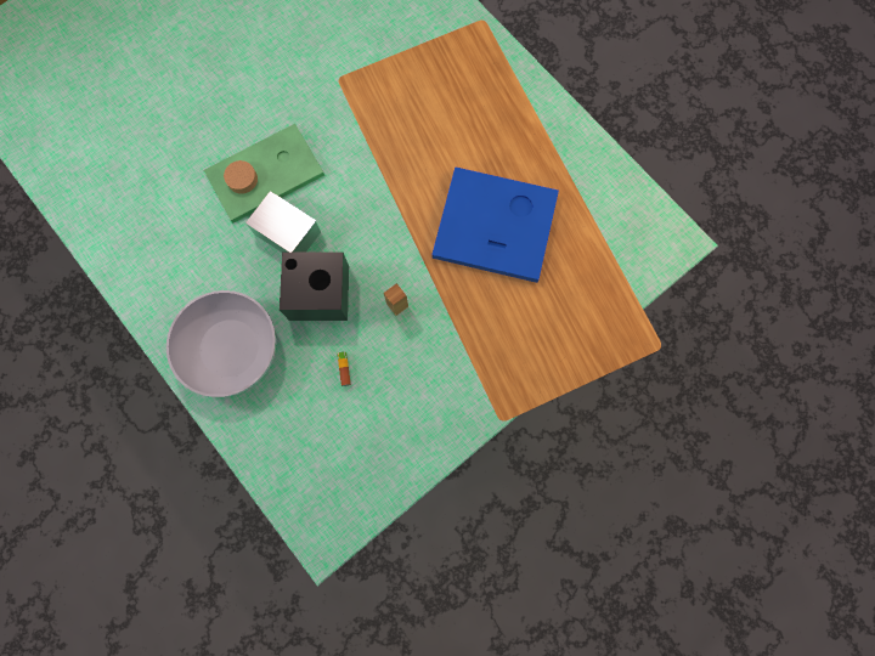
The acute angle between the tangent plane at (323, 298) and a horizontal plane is 0°.
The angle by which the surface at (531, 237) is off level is 0°.
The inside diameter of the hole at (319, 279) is 3.2 cm.
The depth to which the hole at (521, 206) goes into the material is 0.6 cm.
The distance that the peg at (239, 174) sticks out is 1.7 cm.
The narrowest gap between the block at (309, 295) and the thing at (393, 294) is 6.0 cm.
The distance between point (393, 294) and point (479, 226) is 18.5 cm.
